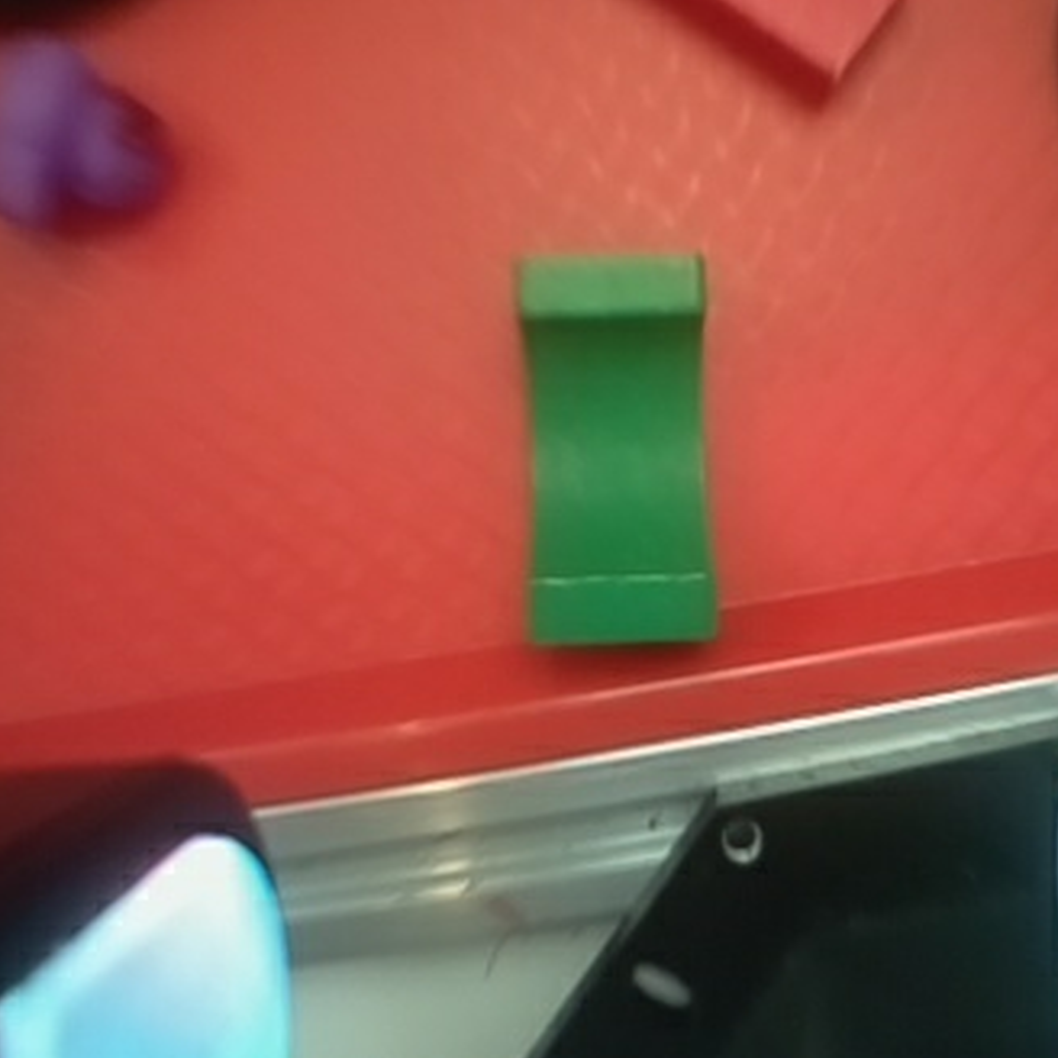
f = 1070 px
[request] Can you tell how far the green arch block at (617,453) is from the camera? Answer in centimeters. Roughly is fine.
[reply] Approximately 18 centimeters.
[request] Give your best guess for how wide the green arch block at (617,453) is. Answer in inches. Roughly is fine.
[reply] Roughly 1 inch.
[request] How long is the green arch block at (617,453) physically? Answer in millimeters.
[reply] 62 millimeters end to end.
